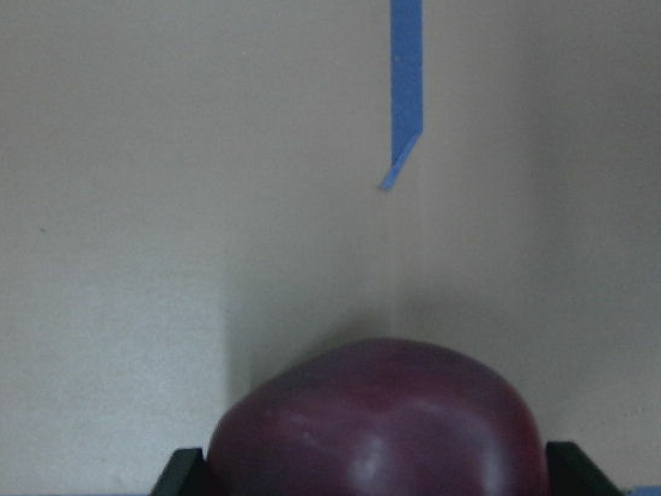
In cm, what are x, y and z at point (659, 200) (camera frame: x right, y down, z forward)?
(10.2, -1.5, 17.3)

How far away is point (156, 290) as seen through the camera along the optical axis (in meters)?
0.17

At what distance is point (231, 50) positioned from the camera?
0.573 ft

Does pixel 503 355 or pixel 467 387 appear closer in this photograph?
pixel 467 387

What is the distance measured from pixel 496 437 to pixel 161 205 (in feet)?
0.39

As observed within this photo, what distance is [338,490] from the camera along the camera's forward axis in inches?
5.38

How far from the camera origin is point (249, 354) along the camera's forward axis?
17.3 centimetres

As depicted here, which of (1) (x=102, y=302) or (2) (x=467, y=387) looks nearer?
(2) (x=467, y=387)

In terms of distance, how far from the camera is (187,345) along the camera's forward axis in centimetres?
17.3

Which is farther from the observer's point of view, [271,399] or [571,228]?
[571,228]

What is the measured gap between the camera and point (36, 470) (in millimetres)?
173

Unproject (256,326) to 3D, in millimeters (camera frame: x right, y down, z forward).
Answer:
(-23, 24, 173)

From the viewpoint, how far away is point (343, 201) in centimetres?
17.3

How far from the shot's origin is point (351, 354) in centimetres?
15.5

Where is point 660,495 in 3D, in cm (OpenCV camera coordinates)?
(10.3, 7.7, 17.1)

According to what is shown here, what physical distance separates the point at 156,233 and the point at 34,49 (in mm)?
69

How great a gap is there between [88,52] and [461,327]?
14.5cm

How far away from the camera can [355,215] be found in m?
0.17

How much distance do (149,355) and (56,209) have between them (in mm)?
54

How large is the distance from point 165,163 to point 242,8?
5.4cm

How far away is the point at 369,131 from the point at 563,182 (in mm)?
62
